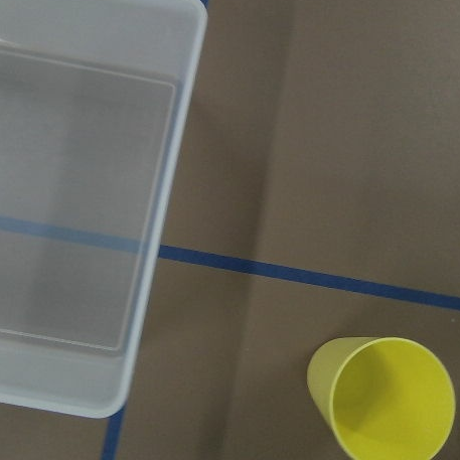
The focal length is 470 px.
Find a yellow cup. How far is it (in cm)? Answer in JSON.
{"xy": [381, 392], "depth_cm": 34.8}
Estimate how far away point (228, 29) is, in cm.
37.7
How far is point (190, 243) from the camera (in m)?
0.356
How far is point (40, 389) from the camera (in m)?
0.258
